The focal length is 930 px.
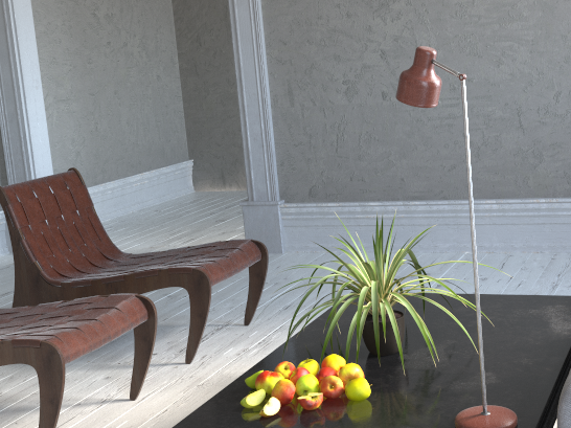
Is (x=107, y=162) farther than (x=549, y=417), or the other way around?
(x=107, y=162)

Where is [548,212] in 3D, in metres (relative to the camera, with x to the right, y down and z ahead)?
(1.36, 0.00, 4.73)

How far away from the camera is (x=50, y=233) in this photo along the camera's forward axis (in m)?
3.96

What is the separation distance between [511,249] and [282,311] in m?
1.40

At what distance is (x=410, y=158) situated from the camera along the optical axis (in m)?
5.03

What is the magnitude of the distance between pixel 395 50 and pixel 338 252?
1188mm

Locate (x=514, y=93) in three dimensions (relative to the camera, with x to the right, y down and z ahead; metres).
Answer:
(1.18, -0.62, 4.72)

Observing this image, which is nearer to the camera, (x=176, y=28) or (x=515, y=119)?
(x=515, y=119)

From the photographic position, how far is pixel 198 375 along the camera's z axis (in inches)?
136

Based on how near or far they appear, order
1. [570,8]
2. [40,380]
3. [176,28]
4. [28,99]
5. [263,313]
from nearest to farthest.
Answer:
1. [40,380]
2. [263,313]
3. [570,8]
4. [28,99]
5. [176,28]

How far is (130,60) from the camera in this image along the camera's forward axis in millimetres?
7573

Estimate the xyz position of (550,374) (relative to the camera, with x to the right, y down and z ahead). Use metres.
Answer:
(0.66, 0.40, 2.29)

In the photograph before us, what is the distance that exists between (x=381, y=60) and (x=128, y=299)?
240cm

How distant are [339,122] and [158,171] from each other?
3033 mm

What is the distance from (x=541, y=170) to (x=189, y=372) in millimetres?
2241

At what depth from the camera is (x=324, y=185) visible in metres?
5.27

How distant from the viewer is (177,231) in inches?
254

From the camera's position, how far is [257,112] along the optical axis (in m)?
5.34

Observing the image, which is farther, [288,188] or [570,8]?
[288,188]

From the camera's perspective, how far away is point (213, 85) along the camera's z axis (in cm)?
812

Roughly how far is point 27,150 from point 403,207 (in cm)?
256

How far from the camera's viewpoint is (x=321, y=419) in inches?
85.5

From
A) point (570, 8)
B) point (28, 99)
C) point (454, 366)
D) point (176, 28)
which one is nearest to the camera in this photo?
point (454, 366)
